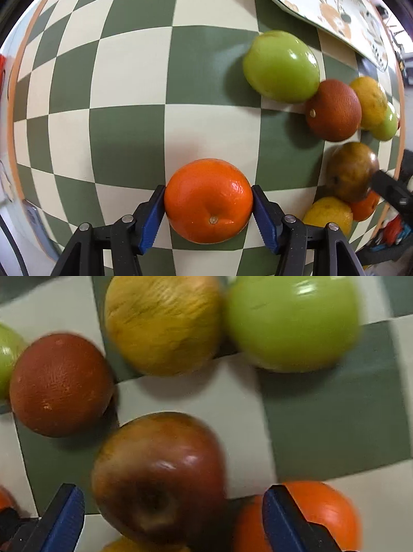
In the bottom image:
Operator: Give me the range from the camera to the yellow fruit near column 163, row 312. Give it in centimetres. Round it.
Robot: 13 centimetres
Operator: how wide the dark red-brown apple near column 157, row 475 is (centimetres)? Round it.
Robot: 6 centimetres
